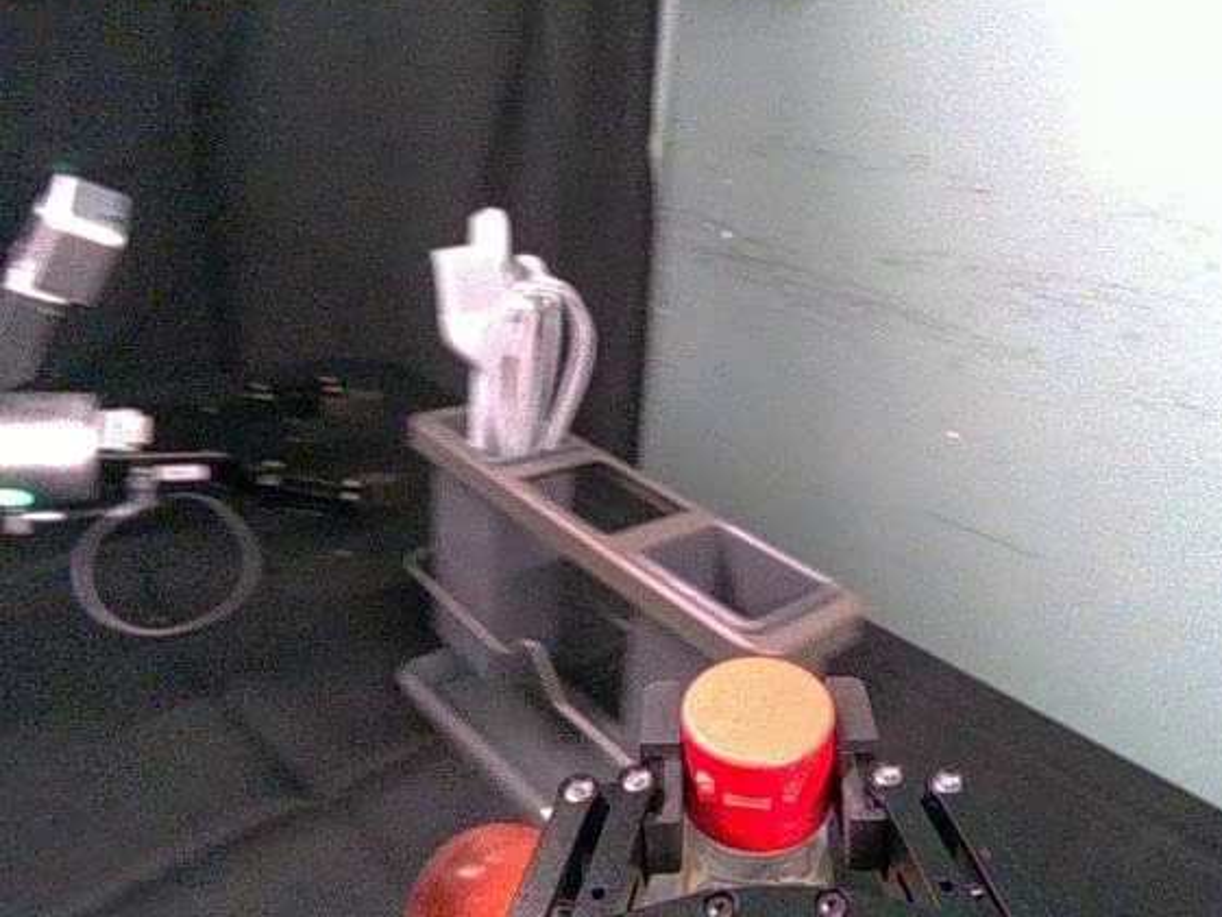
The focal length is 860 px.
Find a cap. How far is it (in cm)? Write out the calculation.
Location: (759, 743)
Endpoints: (759, 658), (759, 854)
Apparent span = 854 − 658 = 196 px
Physical span ≈ 2.9 cm
Depth = focal length × physical span / apparent span = 860 × 2.9 / 196 = 12.7 cm
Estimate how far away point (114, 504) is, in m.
0.452
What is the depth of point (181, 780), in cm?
39.5
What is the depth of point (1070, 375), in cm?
77.0
